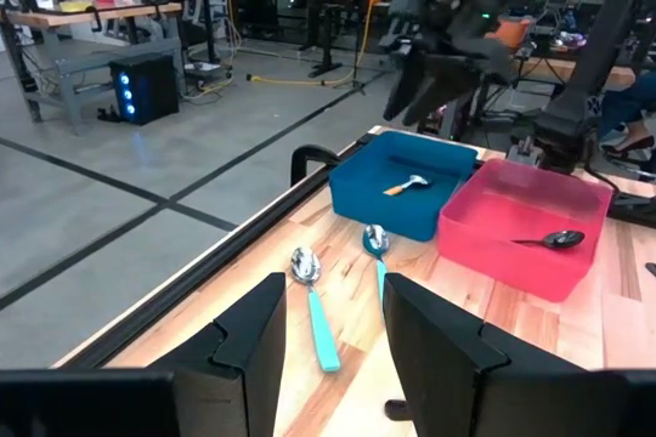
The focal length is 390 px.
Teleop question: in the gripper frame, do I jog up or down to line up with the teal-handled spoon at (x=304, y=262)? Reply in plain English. It's down in the gripper's frame.
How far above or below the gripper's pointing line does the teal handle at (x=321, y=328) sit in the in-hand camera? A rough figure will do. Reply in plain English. Should be 0.20 m down.
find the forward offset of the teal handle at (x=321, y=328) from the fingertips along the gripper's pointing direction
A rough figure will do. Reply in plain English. Around 0.27 m forward.
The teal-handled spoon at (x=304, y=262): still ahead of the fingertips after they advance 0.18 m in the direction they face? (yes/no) Yes.
